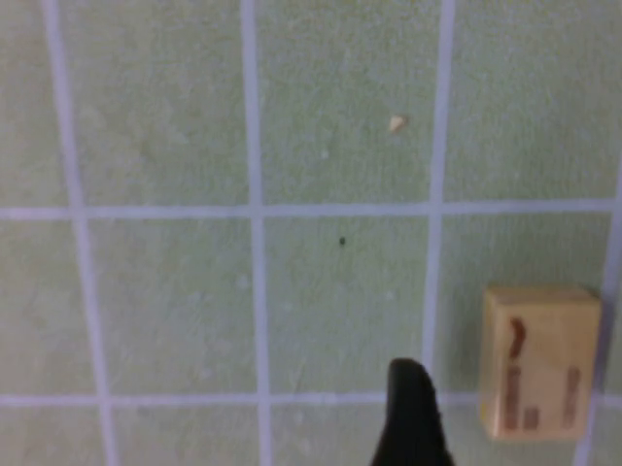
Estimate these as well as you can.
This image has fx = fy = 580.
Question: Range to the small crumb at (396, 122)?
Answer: 13 cm

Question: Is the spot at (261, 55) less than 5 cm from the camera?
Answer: no

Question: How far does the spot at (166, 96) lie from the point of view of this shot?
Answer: 13 cm

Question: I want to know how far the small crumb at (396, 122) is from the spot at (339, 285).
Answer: 4 cm

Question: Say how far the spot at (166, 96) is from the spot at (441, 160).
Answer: 6 cm

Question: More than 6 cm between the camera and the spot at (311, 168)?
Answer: yes

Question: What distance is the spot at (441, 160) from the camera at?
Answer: 13 cm

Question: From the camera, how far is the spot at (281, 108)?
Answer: 13 cm

